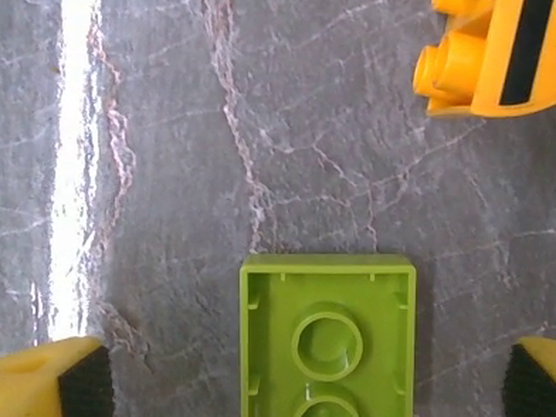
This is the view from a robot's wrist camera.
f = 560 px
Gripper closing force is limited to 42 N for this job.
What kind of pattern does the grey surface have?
Marble-like pale veins

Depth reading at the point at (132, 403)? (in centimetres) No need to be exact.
From the lens, the point at (132, 403) is about 12 centimeters away.

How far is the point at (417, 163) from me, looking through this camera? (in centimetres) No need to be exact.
The camera's distance to the point at (417, 163) comes out to 11 centimeters.

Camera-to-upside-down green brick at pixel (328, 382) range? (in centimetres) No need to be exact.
The upside-down green brick at pixel (328, 382) sits 11 centimeters from the camera.

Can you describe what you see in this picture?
A green toy brick lies hollow side up on a grey veined surface, with part of a yellow-orange toy piece at the top right and yellow and black gripper fingertips at the lower edges.

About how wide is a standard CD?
About 12 cm across

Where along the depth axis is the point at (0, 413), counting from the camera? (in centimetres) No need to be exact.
The camera's distance to the point at (0, 413) comes out to 7 centimeters.

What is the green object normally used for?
Building things in play

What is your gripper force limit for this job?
My gripper force limit is 42 N.

